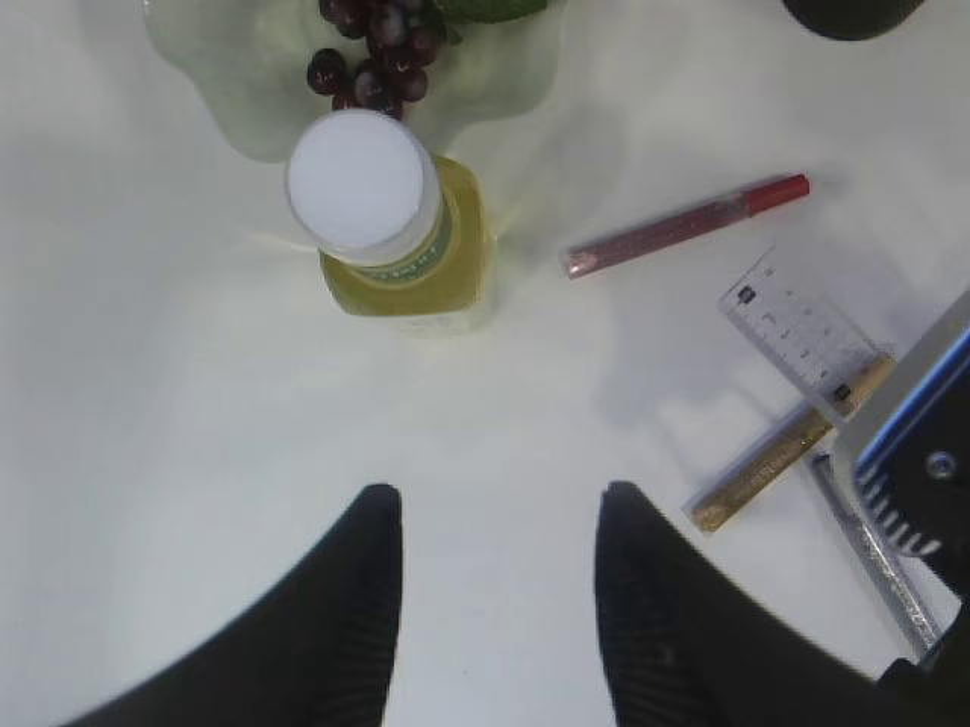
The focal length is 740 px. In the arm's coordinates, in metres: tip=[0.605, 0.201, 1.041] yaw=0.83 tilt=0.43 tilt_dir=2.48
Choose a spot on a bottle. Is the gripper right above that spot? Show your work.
Bottle: at (391, 215)
Where the gripper would land: (512, 431)
Error right in the picture ≈ -0.031 m
Error up in the picture ≈ 0.069 m
Picture right, in the arm's axes = (cos(yaw), sin(yaw)) = (cos(0.83), sin(0.83)) = (0.675, 0.738)
Picture up, in the arm's axes = (-sin(yaw), cos(yaw)) = (-0.738, 0.675)
Move = error right × picture right + error up × picture up = -0.031 × (0.675, 0.738) + 0.069 × (-0.738, 0.675) = (-0.072, 0.024) m
Target = tip + move = (0.605, 0.201) + (-0.072, 0.024) = (0.533, 0.225) m
Length of the move = √((-0.072)² + 0.024²) = 0.076 m
Lined up (within 0.02 m)? 0.076 ≥ 0.02, so no
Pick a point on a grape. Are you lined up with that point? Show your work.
Grape: at (328, 67)
Where the gripper would land: (512, 431)
Error right in the picture ≈ -0.093 m
Error up in the picture ≈ 0.185 m
Picture right, in the arm's axes = (cos(yaw), sin(yaw)) = (cos(0.83), sin(0.83)) = (0.675, 0.738)
Picture up, in the arm's axes = (-sin(yaw), cos(yaw)) = (-0.738, 0.675)
Move = error right × picture right + error up × picture up = -0.093 × (0.675, 0.738) + 0.185 × (-0.738, 0.675) = (-0.199, 0.056) m
Target = tip + move = (0.605, 0.201) + (-0.199, 0.056) = (0.406, 0.257) m
Length of the move = √((-0.199)² + 0.056²) = 0.207 m
Lined up (within 0.02 m)? 0.207 ≥ 0.02, so no
